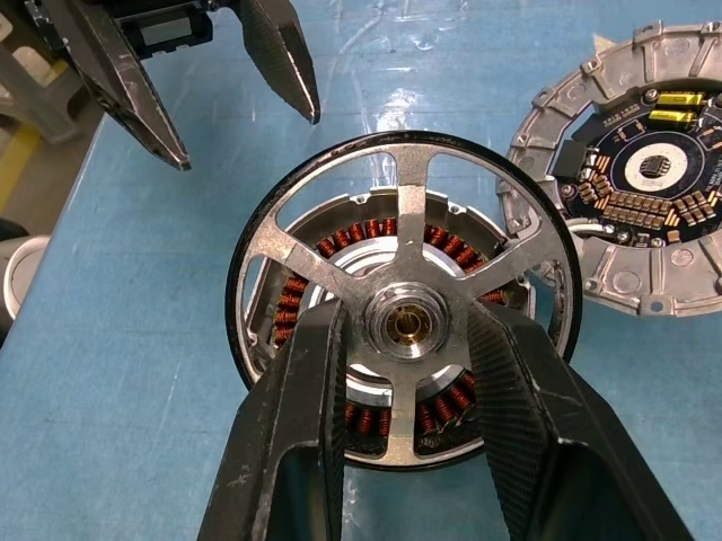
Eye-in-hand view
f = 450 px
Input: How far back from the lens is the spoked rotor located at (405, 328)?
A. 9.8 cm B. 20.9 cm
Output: A
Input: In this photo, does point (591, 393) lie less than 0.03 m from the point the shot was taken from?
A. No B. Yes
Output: A
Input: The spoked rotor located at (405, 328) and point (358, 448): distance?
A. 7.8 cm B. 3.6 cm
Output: B
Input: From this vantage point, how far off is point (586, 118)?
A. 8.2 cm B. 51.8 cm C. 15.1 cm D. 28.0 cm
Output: C
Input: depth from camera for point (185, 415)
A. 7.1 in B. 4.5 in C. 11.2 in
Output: A
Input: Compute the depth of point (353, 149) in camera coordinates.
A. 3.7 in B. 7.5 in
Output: A
